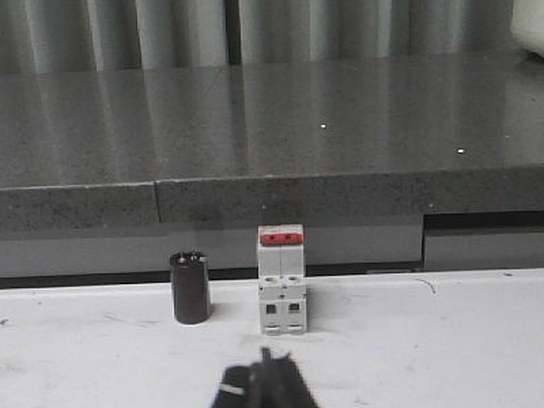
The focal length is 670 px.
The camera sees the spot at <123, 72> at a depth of 116 cm.
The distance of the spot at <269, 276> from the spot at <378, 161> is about 16 cm.
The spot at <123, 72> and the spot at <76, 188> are 64 cm apart.
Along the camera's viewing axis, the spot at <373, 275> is 59 cm out.
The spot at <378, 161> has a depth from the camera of 59 cm.
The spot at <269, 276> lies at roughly 51 cm from the camera.
